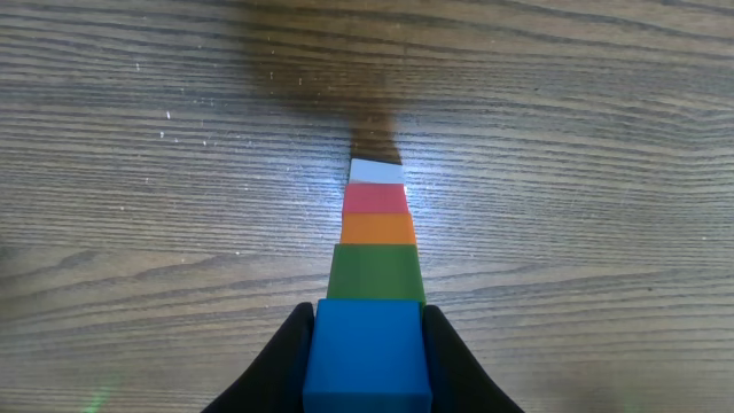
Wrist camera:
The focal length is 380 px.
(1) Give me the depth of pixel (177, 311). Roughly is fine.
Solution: That's 232 mm.
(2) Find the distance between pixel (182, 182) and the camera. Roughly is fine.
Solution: Around 192 mm.
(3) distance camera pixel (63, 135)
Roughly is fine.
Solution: 181 mm, roughly.
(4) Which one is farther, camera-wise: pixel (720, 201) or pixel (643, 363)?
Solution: pixel (643, 363)
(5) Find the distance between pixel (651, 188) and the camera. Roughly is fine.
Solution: Looks like 192 mm.
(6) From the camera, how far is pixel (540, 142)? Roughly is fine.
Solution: Close to 181 mm.
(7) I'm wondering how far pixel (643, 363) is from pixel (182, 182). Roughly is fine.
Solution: Roughly 312 mm.
